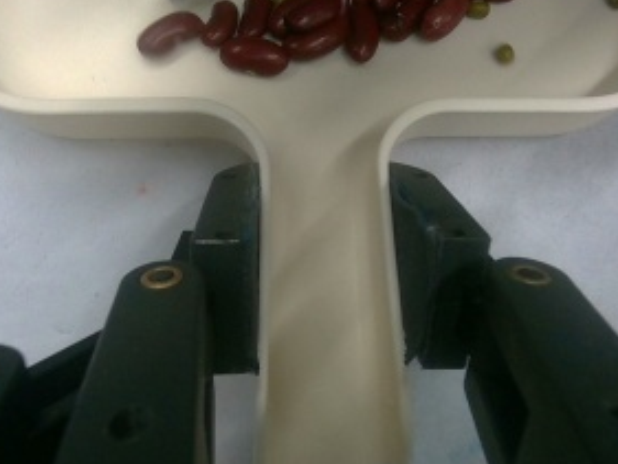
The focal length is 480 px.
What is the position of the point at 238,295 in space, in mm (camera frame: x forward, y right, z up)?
(71, -11, -10)

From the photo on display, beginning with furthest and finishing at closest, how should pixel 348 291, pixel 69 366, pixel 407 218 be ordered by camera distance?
1. pixel 348 291
2. pixel 407 218
3. pixel 69 366

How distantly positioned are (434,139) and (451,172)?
1.1 cm

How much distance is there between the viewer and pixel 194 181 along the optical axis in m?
0.115

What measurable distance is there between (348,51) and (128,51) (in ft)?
0.169

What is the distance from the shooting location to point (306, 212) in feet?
0.344

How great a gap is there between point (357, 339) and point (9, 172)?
9.4 centimetres

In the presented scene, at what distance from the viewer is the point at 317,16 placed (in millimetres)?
107

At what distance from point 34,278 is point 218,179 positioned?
5.7 centimetres

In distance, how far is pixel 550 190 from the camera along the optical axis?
0.394 feet

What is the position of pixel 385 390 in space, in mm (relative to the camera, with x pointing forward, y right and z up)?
(94, 15, -31)

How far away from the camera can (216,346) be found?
73 mm

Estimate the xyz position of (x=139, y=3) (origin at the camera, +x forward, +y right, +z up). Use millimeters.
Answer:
(115, -41, 56)

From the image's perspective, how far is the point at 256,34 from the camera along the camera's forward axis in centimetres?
10.9

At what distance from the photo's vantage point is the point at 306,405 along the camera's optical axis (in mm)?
95

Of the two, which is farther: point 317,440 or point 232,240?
point 317,440

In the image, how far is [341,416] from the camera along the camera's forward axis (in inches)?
3.73

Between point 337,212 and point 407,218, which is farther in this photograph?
point 337,212

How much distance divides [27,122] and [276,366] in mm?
70

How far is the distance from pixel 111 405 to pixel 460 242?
51 millimetres

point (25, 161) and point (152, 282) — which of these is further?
point (25, 161)

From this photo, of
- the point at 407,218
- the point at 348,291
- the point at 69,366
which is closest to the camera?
the point at 69,366

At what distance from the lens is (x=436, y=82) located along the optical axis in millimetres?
111
